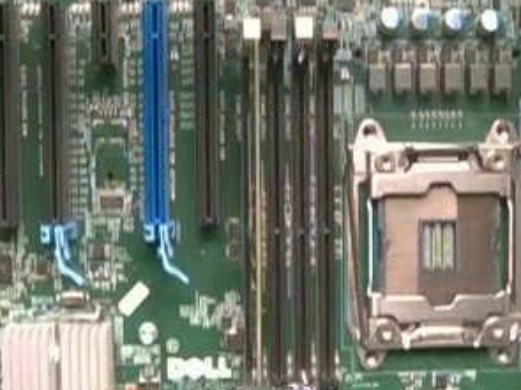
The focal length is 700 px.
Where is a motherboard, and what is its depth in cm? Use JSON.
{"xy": [288, 161], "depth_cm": 28.6}
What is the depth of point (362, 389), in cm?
29.0
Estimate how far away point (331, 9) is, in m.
0.287
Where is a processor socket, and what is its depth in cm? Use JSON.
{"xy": [440, 225], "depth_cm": 28.7}
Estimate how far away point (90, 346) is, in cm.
27.8
